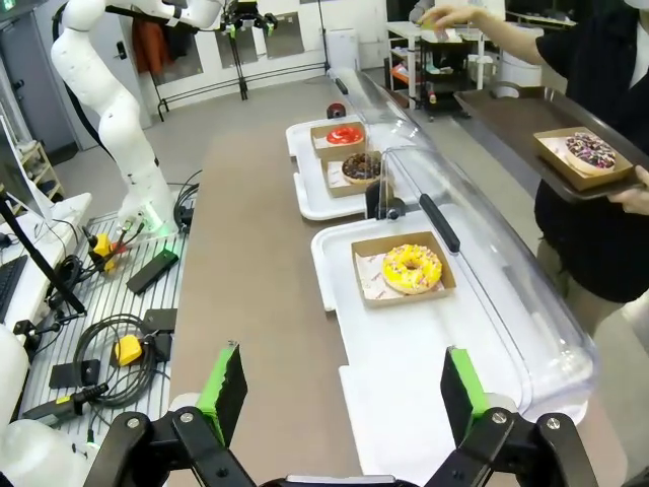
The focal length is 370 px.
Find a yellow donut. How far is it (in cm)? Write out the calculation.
Position in the image: (411, 266)
Edge pixels: (382, 269), (441, 269)
Size in pixels = 441 − 382 = 59 px
Real size ≈ 9.2 cm
Depth = focal length × real size / size in pixels = 370 × 9.2 / 59 = 57.7 cm
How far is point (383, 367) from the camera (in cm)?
47.5
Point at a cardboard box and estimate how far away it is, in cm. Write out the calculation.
Position in the image: (363, 249)
Edge pixels: (356, 276), (447, 262)
Size in pixels = √((447 − 356)² + (276 − 262)²) = 92 px
Real size ≈ 14.9 cm
Depth = focal length × real size / size in pixels = 370 × 14.9 / 92 = 59.9 cm
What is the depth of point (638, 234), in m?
0.460
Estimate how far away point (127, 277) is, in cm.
89.8
